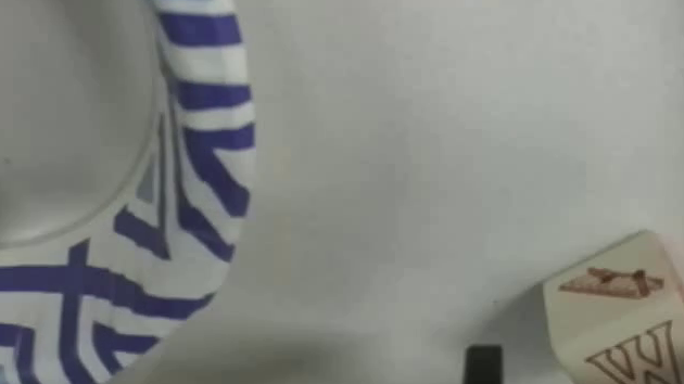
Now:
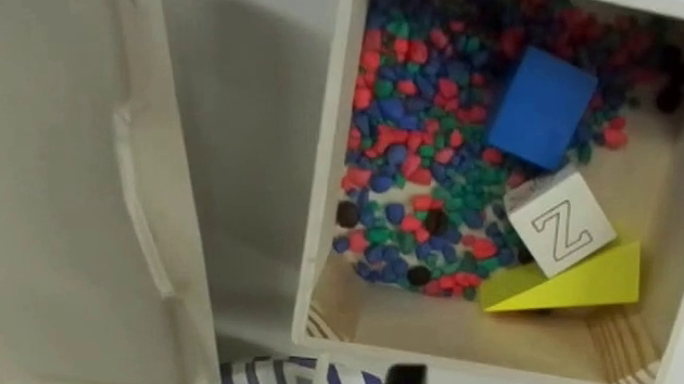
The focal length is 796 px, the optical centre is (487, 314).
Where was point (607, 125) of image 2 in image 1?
out of view
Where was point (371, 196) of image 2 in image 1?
out of view
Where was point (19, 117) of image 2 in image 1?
out of view
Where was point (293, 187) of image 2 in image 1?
out of view
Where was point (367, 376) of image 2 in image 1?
out of view
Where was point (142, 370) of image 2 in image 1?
out of view
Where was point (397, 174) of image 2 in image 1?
out of view
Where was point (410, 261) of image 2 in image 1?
out of view
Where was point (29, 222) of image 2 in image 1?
out of view
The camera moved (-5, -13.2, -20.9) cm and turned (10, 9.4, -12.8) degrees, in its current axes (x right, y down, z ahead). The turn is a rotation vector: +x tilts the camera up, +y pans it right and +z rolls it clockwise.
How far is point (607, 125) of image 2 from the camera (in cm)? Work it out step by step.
In image 1: out of view, so can't triangulate
Estimated depth ≈ 30.2 cm
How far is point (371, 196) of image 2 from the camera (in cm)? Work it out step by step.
In image 1: out of view, so can't triangulate
Estimated depth ≈ 30.8 cm
